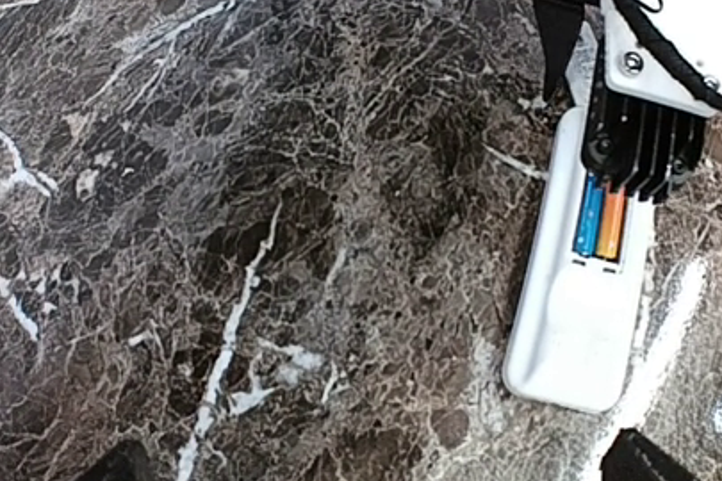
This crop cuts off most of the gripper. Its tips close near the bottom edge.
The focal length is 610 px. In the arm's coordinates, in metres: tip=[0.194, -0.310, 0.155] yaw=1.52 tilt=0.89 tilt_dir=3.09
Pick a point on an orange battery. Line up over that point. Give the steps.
Orange battery: at (617, 223)
Where the gripper would land: (380, 455)
Offset right in the picture ~ 0.102 m
Offset up in the picture ~ 0.087 m
Picture right, in the arm's axes = (cos(yaw), sin(yaw)) = (cos(1.52), sin(1.52)) = (0.051, 0.999)
Picture up, in the arm's axes = (-sin(yaw), cos(yaw)) = (-0.999, 0.051)
Move = offset right * picture right + offset up * picture up = 0.102 * (0.051, 0.999) + 0.087 * (-0.999, 0.051) = (-0.082, 0.106) m
New position = tip + move = (0.194, -0.310) + (-0.082, 0.106) = (0.112, -0.204) m
Distance to move = sqrt((-0.082)**2 + 0.106**2) = 0.134 m
Lined up to begin with (within 0.02 m)? 0.134 >= 0.02, so no
